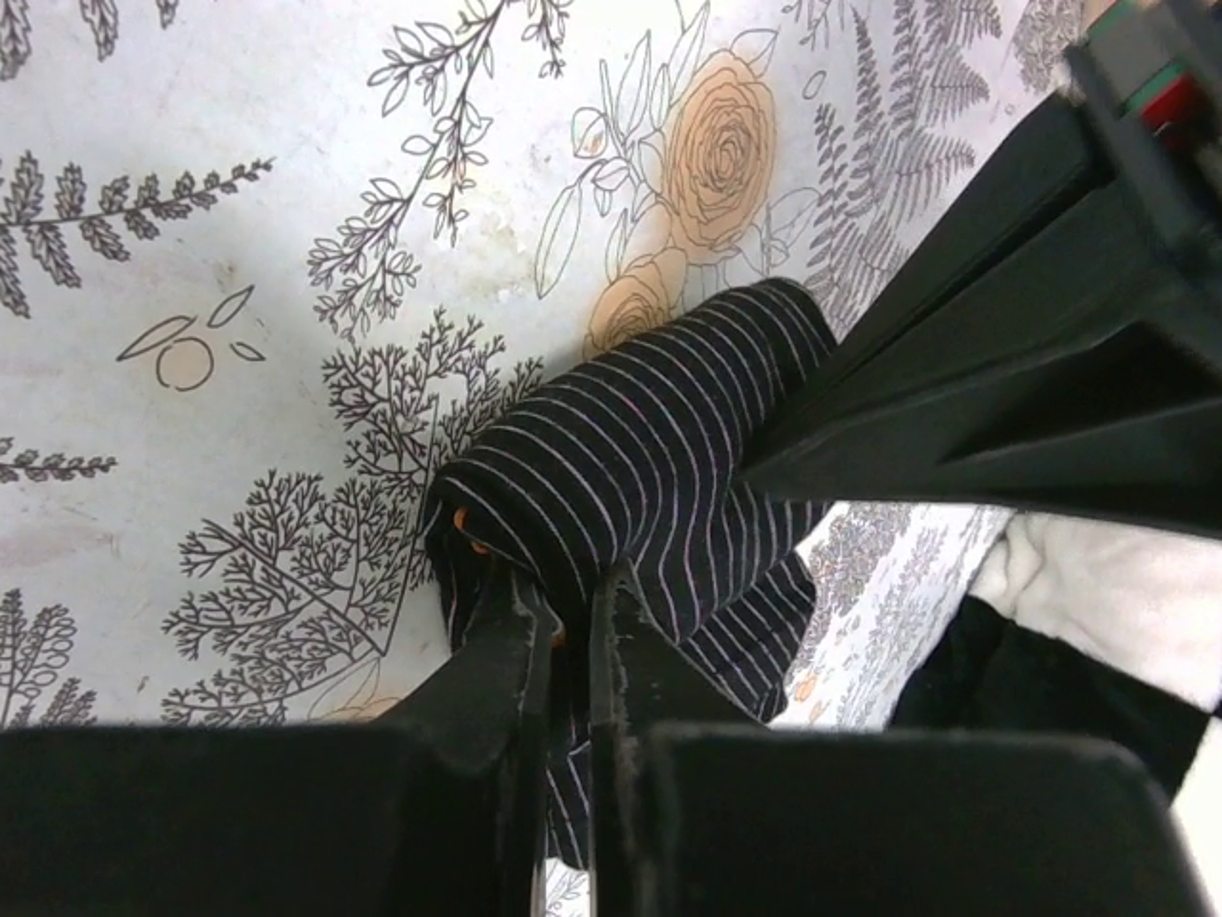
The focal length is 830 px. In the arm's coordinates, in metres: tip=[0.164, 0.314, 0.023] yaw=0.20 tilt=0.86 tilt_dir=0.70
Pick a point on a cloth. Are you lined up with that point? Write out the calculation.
Cloth: at (592, 482)
Where the gripper would land, going straight down: (496, 526)
Offset right in the image ≈ -0.001 m
Offset up in the image ≈ 0.022 m
Image right, in the arm's axes = (cos(yaw), sin(yaw)) = (cos(0.20), sin(0.20)) = (0.980, 0.199)
Image up, in the arm's axes = (-sin(yaw), cos(yaw)) = (-0.199, 0.980)
Move = offset right × image right + offset up × image up = -0.001 × (0.980, 0.199) + 0.022 × (-0.199, 0.980) = (-0.005, 0.021) m
Target = tip + move = (0.164, 0.314) + (-0.005, 0.021) = (0.159, 0.335) m
Length of the move = √((-0.005)² + 0.021²) = 0.022 m
Lined up (within 0.02 m)? 0.022 ≥ 0.02, so no
